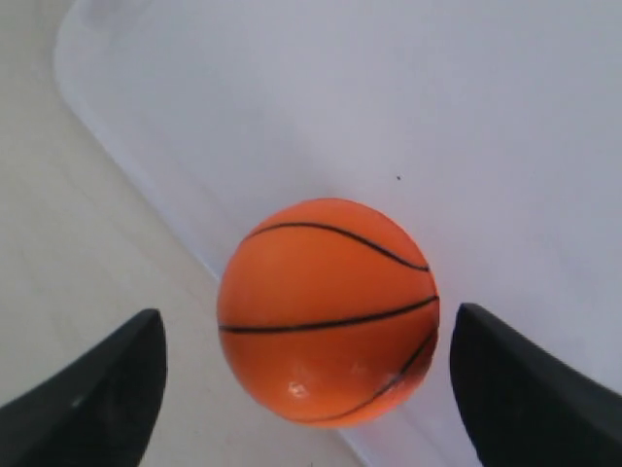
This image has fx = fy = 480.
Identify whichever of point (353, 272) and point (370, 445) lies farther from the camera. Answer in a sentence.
Point (370, 445) is the farther one.
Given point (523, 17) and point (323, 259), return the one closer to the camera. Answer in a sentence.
Point (323, 259) is the nearer one.
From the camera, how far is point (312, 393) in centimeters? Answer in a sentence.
I'd estimate 11.2 centimeters.
